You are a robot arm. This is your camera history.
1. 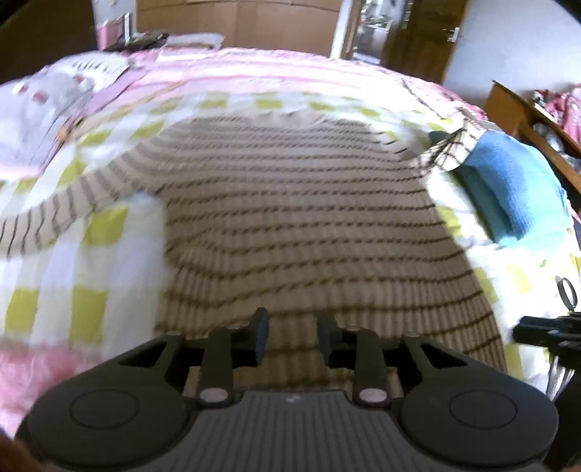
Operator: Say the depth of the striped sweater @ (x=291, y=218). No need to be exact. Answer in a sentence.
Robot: The distance from the camera to the striped sweater @ (x=291, y=218) is 294 millimetres.
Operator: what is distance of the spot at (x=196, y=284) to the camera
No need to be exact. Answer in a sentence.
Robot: The estimated depth of the spot at (x=196, y=284) from the camera is 227 millimetres.
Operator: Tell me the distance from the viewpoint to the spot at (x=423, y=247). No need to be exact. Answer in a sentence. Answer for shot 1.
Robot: From where the picture was taken, the spot at (x=423, y=247) is about 297 millimetres away.
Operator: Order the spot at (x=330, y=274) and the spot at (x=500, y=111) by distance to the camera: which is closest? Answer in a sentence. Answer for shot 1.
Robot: For the spot at (x=330, y=274) versus the spot at (x=500, y=111), closer to the camera is the spot at (x=330, y=274).
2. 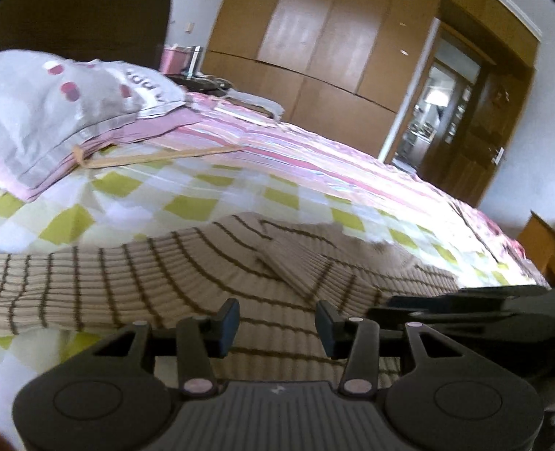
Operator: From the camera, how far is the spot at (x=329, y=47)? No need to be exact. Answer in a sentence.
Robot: The z-distance from the camera to the spot at (x=329, y=47) is 1828 millimetres.
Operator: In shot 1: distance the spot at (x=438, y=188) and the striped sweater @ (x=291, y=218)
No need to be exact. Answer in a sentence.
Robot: The Euclidean distance from the spot at (x=438, y=188) to the striped sweater @ (x=291, y=218) measures 281 millimetres.
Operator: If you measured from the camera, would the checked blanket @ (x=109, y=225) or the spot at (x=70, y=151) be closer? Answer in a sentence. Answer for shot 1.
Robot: Between the checked blanket @ (x=109, y=225) and the spot at (x=70, y=151), the one closer to the camera is the checked blanket @ (x=109, y=225).
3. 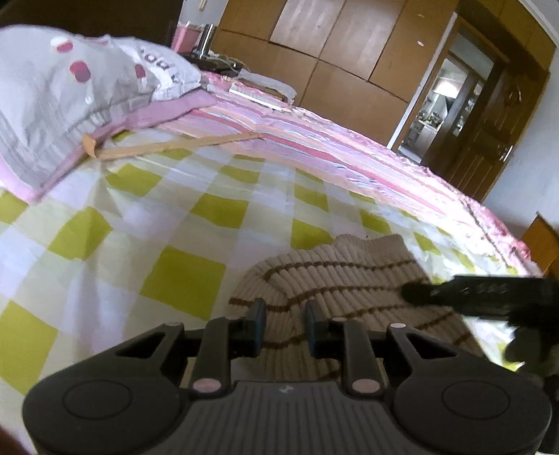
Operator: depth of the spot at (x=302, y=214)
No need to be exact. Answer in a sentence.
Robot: The camera's distance to the spot at (x=302, y=214) comes out to 350 millimetres.
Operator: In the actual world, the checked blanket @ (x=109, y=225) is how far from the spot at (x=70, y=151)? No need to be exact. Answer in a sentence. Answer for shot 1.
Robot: The straight-line distance between the checked blanket @ (x=109, y=225) and the spot at (x=70, y=151) is 242 millimetres.
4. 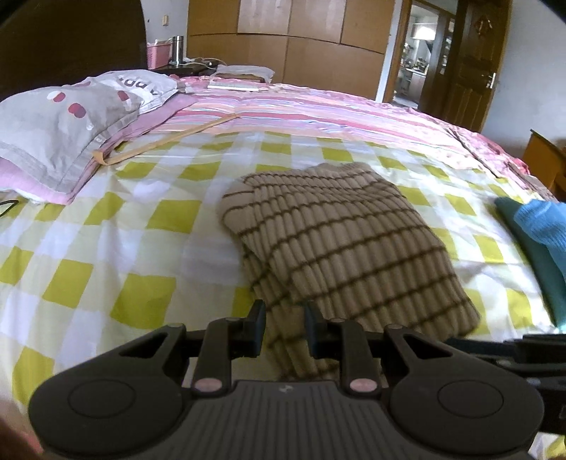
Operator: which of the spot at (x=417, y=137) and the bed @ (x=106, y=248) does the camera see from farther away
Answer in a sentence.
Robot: Of the spot at (x=417, y=137) and the bed @ (x=106, y=248), the more distant from the viewpoint is the spot at (x=417, y=137).
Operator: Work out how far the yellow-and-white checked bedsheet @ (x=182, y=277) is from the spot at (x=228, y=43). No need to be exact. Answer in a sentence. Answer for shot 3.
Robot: distance from the yellow-and-white checked bedsheet @ (x=182, y=277) to the spot at (x=228, y=43) is roughly 2246 millimetres
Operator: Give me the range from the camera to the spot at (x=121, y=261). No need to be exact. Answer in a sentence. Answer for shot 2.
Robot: The depth of the spot at (x=121, y=261) is 200 millimetres.
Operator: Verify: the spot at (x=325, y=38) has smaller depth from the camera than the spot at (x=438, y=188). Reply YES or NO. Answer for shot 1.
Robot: NO
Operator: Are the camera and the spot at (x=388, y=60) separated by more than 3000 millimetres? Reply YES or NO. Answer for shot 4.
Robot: NO
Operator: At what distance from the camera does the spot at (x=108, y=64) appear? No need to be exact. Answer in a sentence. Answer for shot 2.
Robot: Seen from the camera, the spot at (x=108, y=64) lies at a depth of 473 millimetres.
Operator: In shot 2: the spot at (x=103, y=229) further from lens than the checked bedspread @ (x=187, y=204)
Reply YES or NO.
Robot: NO
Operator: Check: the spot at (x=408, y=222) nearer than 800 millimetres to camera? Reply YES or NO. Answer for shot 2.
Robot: YES
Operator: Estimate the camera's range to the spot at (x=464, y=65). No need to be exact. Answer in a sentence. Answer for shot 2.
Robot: The range from the camera to the spot at (x=464, y=65) is 2636 millimetres.
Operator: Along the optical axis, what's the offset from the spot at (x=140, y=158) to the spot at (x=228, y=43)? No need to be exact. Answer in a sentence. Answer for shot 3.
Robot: The additional distance from the camera to the spot at (x=228, y=43), beyond the spot at (x=140, y=158), is 1482 millimetres.
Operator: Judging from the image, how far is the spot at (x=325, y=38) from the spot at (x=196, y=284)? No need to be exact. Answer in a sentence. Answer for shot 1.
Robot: The estimated distance from the spot at (x=196, y=284) to the spot at (x=325, y=38) is 2487 millimetres.
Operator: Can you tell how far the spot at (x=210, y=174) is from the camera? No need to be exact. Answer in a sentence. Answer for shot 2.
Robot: The spot at (x=210, y=174) sits 440 millimetres from the camera.
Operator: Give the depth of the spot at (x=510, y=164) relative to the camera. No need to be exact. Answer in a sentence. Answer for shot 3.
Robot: From the lens, the spot at (x=510, y=164) is about 1877 millimetres away.
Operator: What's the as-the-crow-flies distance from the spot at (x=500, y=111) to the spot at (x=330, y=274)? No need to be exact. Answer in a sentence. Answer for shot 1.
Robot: The spot at (x=500, y=111) and the spot at (x=330, y=274) sit about 1902 millimetres from each other.
